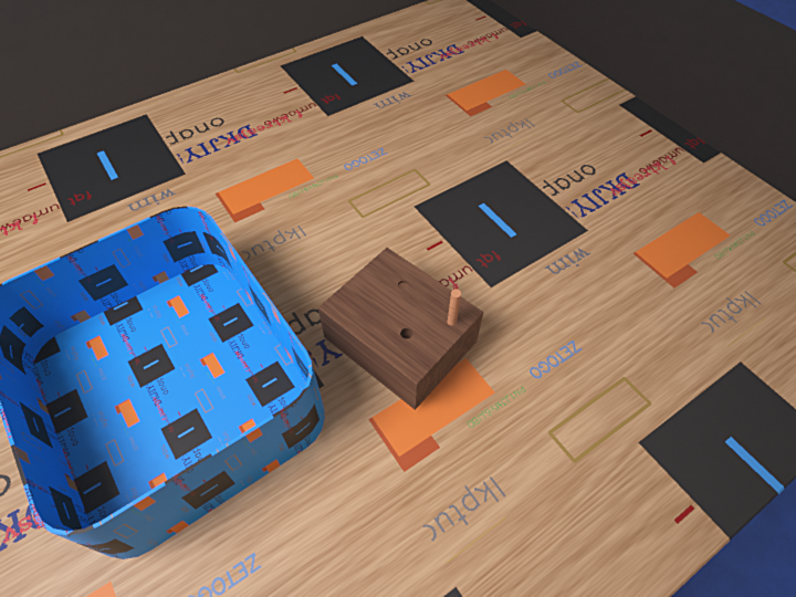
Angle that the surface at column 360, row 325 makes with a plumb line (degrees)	90°
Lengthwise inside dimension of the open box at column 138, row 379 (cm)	26.5 centimetres
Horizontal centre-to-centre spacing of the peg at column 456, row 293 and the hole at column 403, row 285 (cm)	6.5 centimetres
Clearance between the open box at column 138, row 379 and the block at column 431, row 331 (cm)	4.1 centimetres
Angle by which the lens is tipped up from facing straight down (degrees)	35°
